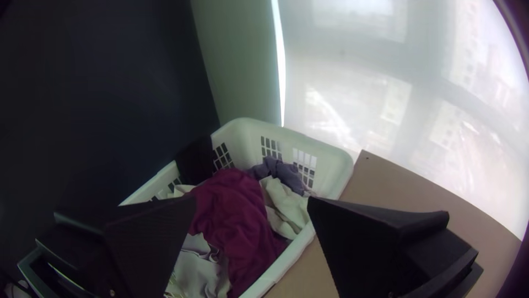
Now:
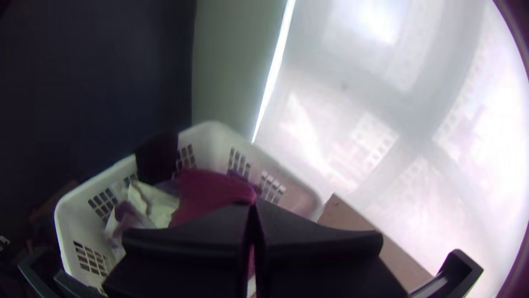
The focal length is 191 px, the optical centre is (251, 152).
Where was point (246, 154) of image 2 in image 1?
[275, 138]
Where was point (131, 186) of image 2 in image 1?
[176, 190]
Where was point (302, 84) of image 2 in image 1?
[308, 66]
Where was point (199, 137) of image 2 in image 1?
[229, 134]
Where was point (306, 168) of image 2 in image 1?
[336, 144]
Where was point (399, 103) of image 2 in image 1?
[395, 53]
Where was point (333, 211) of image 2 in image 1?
[365, 167]
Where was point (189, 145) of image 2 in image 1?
[223, 143]
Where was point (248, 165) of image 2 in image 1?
[279, 147]
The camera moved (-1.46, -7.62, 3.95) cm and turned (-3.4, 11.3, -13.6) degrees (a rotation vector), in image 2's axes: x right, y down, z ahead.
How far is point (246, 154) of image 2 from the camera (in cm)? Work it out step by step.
Same point in image 1: (275, 138)
Lens distortion: small
Without the rotation = (275, 138) rotated by (3.4, -11.3, 13.6) degrees = (242, 128)
Disparity in y = 128 - 154 = -26 px
Pixels from centre = 128 - 152 = -24 px
Depth = (focal length * move down - pixels from centre * move ahead) / disparity = (191 * (-7.62) - (-24) * 3.95) / (-26) = (-1455.42 - (-94.8)) / (-26) = -1360.62 / (-26) = 52.3 cm
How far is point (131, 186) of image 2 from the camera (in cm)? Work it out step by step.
Same point in image 1: (176, 190)
Lens distortion: too large to triangulate
Depth ~ 42.3 cm
